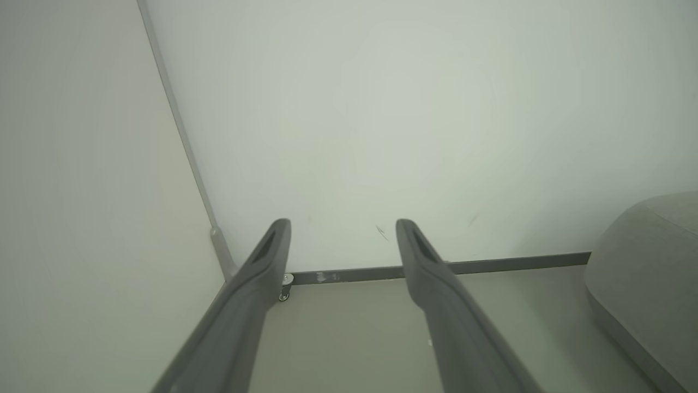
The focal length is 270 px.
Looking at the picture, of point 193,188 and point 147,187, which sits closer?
point 147,187

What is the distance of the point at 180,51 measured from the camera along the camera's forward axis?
59.0 centimetres

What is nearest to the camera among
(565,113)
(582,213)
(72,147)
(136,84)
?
(72,147)

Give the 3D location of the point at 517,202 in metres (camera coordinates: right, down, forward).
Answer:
(0.470, 0.035, 0.731)

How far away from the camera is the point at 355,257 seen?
0.815m

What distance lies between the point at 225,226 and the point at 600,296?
37.02 inches

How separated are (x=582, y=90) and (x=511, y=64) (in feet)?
0.628

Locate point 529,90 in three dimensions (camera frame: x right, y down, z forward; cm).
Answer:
(42.6, -23.3, 61.2)

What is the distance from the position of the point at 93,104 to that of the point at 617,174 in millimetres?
1184

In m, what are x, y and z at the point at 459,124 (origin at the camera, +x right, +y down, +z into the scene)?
(0.274, -0.160, 0.649)

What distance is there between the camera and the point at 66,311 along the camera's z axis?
14.18 inches

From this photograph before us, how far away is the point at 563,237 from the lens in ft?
2.535

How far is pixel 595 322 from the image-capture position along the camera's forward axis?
2.022 ft

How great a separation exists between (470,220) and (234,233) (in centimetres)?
68.2

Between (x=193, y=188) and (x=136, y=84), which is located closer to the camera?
(x=136, y=84)

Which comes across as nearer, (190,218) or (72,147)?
(72,147)

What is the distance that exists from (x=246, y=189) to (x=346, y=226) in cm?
29.6

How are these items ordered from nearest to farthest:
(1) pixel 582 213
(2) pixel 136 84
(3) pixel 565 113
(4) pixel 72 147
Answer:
(4) pixel 72 147 < (2) pixel 136 84 < (3) pixel 565 113 < (1) pixel 582 213

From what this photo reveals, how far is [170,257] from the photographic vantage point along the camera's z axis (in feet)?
1.905

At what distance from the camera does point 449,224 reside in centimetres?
76.1

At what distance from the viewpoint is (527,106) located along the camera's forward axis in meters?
0.626

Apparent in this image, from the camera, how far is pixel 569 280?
751 mm

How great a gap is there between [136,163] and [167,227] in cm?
15.1
